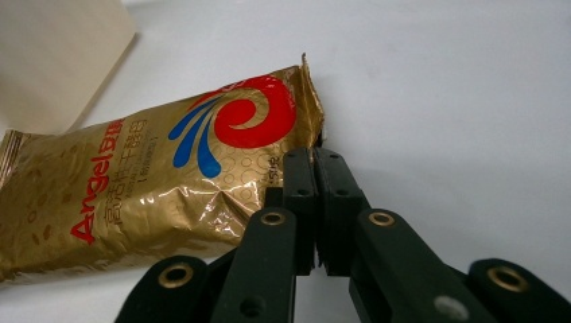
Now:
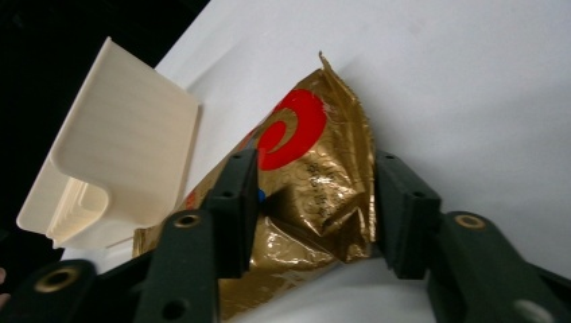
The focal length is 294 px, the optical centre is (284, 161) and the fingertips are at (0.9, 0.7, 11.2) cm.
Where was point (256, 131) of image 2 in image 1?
[217, 96]
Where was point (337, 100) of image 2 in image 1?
[305, 106]
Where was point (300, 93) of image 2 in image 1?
[276, 83]
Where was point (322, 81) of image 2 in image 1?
[297, 79]
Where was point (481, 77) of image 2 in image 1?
[403, 131]
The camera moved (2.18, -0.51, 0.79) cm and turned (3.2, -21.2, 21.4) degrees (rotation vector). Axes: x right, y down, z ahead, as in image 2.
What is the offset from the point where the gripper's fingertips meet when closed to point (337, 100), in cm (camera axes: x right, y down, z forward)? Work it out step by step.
Match in image 1: (305, 106)
Lens distortion: small
Corrected for the turn = (305, 106) rotated by (-3.2, 21.2, -21.4) degrees = (398, 93)
Shift in x = 398 - 337 = 61 px
Pixels from centre = 398 - 284 = 114 px
Depth = (focal length × move right - pixels from centre × move ahead) / shift = (294 × 2.18 - 114 × 0.79) / 61 = (640.92 - 90.06) / 61 = 550.86 / 61 = 9.0 cm
Right of the camera = (x - centre x) × depth / focal length = (337 - 284) × 9.0 / 294 = 1.6 cm
Down from the camera = (y - centre y) × depth / focal length = (100 - 161) × 9.0 / 294 = -1.9 cm
Offset = (right, down, depth) - fingertips = (1.6, -1.9, 9.0) - (0.9, 0.7, 11.2) = (0.7, -2.6, -2.2) cm
If I closed now, would that point be between the fingertips? no
